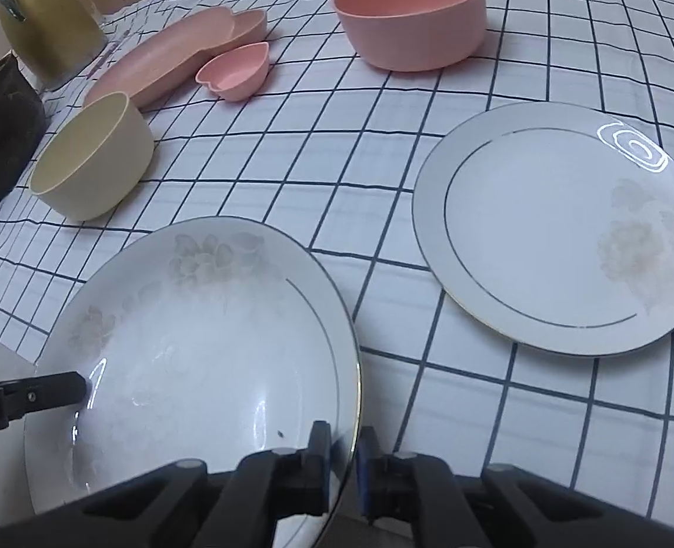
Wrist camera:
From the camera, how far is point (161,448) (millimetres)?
182 mm
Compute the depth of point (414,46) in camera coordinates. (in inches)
10.6 in
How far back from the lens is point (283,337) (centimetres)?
18.4 cm
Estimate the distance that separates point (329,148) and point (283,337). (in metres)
0.148 m
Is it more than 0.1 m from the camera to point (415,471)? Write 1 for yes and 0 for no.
0
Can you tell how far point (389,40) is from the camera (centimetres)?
27.0 cm
